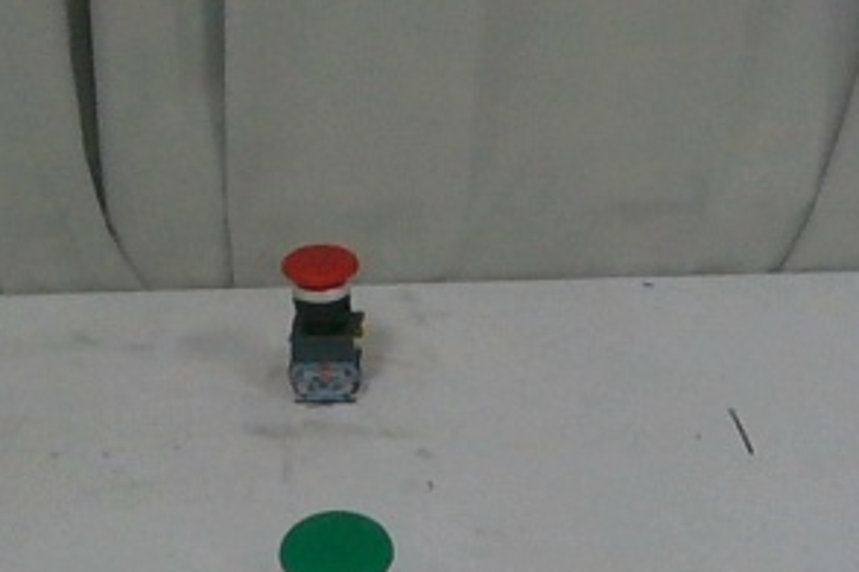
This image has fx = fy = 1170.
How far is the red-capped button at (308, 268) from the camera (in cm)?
57.0
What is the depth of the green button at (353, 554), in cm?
40.1
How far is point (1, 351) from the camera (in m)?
0.66
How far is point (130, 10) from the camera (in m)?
0.60
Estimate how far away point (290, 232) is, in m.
0.69
